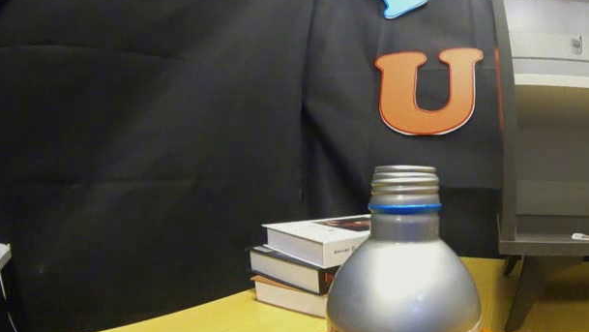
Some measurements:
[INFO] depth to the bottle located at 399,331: 8.1 centimetres
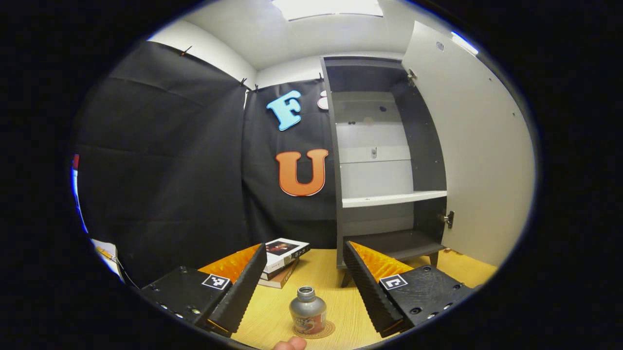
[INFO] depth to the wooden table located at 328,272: 49.6 centimetres
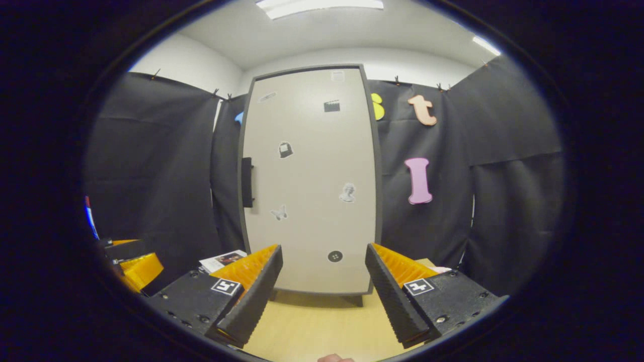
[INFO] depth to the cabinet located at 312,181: 39.4 centimetres
